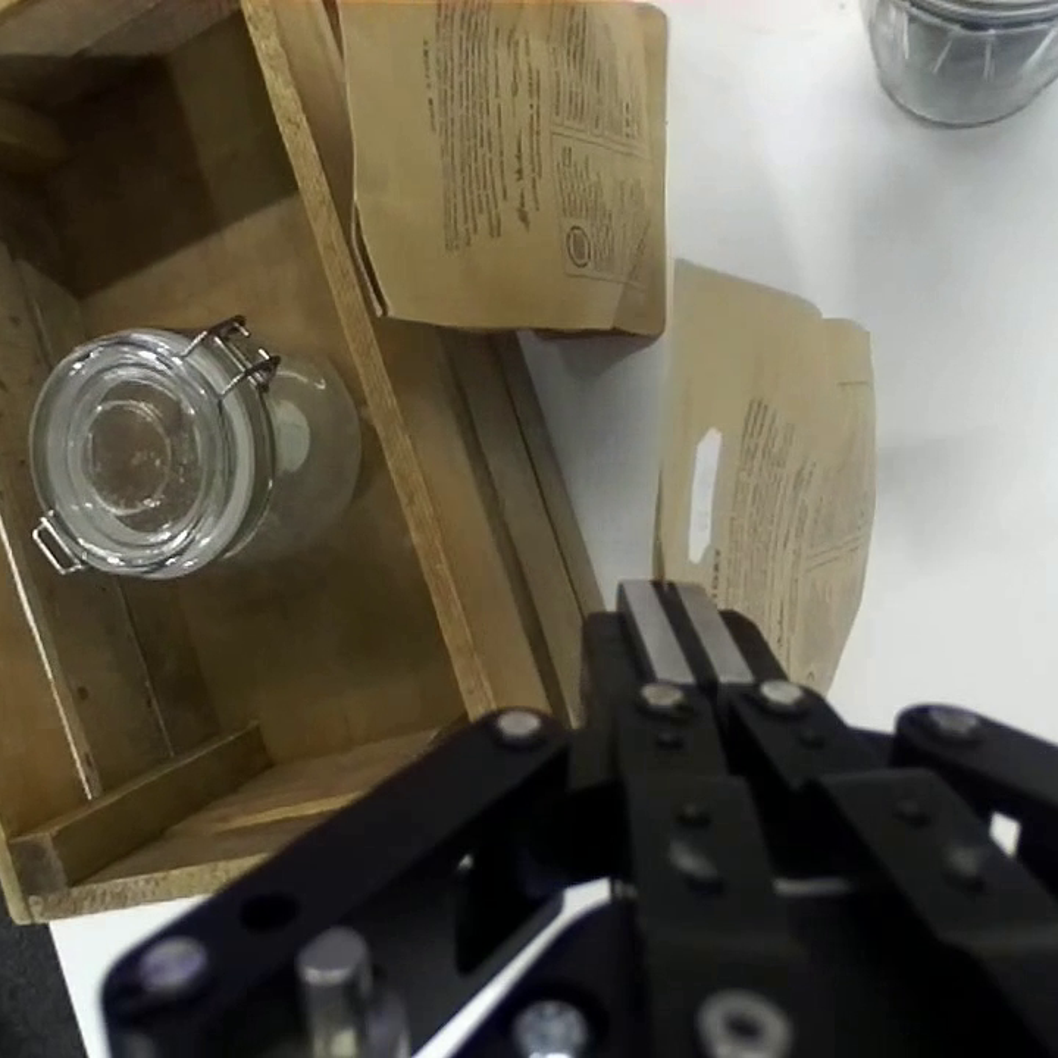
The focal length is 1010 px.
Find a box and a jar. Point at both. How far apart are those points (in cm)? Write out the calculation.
Box: pixel (60, 163), depth ≈ 49.6 cm
Jar: pixel (191, 428), depth ≈ 37.1 cm
Offset across the image ≈ 17.4 cm
Depth offset = 49.6 - 37.1 = 12.5 cm
Total distance = √(offset across the image² + depth offset²) = √(17.4² + 12.5²) = 21.4 cm
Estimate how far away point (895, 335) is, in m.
0.377
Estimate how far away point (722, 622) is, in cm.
15.7
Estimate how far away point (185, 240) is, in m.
0.478
